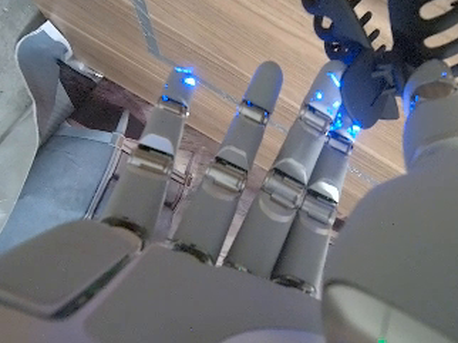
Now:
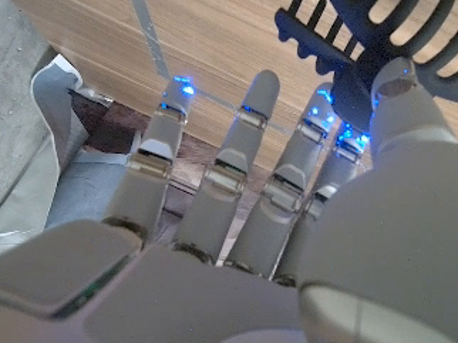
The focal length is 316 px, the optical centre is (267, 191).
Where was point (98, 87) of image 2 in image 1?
[88, 60]
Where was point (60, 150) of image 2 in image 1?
[42, 120]
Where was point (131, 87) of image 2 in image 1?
[122, 64]
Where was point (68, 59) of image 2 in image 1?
[58, 27]
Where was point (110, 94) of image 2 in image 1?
[100, 69]
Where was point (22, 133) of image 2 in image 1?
[3, 98]
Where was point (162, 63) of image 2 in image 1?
[153, 40]
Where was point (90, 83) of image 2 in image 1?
[80, 55]
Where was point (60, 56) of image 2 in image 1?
[49, 23]
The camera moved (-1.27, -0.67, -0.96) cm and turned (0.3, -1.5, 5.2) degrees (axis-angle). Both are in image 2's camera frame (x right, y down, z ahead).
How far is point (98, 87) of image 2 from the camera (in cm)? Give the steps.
Match in image 1: (88, 60)
Lens distortion: small, but non-square pixels can throw off triangulation
Depth by eye ≈ 65.4 cm
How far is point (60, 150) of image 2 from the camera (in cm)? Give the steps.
Match in image 1: (42, 120)
Lens distortion: small, but non-square pixels can throw off triangulation
Depth by eye ≈ 58.8 cm
